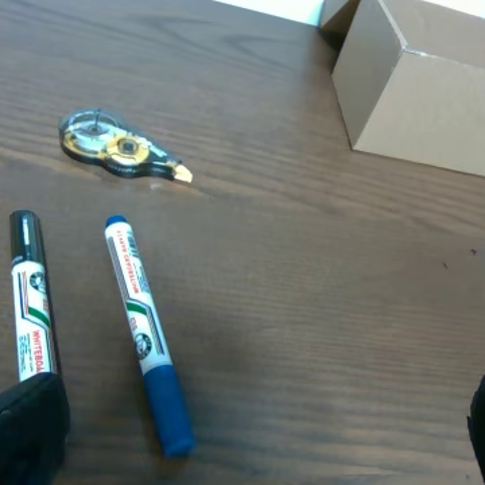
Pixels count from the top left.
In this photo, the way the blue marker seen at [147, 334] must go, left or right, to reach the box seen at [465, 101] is right.
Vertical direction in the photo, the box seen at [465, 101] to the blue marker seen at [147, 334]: down.
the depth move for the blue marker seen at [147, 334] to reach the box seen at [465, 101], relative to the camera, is farther
